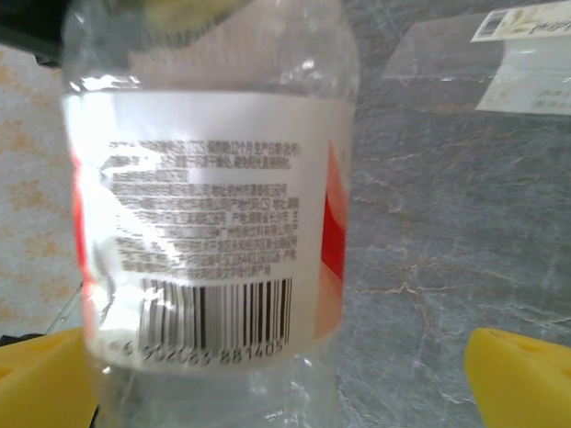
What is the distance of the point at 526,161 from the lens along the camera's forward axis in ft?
0.812

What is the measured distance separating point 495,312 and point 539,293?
0.027 metres

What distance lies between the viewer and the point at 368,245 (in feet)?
0.989

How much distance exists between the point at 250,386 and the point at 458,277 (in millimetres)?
215

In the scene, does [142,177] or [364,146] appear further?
[364,146]

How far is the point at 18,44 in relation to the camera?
93mm

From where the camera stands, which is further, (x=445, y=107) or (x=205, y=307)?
(x=445, y=107)

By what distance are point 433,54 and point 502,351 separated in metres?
0.266

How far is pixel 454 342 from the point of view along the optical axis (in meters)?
0.226

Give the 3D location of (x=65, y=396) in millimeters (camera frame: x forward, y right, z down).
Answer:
(77, -47, 39)

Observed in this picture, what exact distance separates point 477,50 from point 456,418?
0.249 metres

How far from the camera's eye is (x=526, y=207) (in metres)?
0.234

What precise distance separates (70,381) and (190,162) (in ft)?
0.195

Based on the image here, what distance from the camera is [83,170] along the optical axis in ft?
0.208

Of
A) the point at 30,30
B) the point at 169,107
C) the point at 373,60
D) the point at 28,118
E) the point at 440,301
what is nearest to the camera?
the point at 169,107

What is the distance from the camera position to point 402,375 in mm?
237

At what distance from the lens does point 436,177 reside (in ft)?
0.945

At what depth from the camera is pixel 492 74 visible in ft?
0.969

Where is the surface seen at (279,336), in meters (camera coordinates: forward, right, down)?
(0.066, -0.001, 0.022)

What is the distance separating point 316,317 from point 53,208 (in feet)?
2.159

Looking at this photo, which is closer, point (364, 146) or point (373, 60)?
point (364, 146)

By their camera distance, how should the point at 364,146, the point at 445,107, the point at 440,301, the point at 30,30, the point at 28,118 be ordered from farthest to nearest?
the point at 28,118 > the point at 364,146 > the point at 445,107 > the point at 440,301 > the point at 30,30

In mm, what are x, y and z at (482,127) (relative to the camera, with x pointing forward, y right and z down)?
(281, 155, -69)
